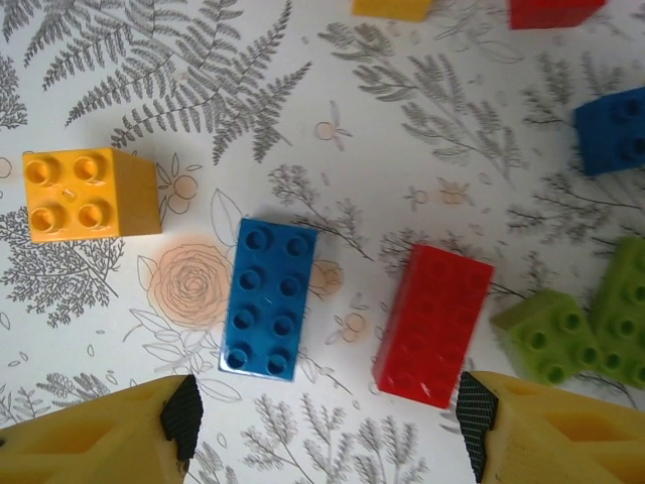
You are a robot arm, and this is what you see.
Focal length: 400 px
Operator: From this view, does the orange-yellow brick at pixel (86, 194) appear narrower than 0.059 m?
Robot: Yes.
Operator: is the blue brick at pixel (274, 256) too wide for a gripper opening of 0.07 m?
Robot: No.
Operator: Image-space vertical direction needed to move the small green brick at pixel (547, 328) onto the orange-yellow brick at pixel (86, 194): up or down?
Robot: up
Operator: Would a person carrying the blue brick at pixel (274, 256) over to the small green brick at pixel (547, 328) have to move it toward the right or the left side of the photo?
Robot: right
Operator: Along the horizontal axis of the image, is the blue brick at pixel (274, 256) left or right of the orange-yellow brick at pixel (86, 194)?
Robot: right
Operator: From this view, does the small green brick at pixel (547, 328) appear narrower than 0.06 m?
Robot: Yes.
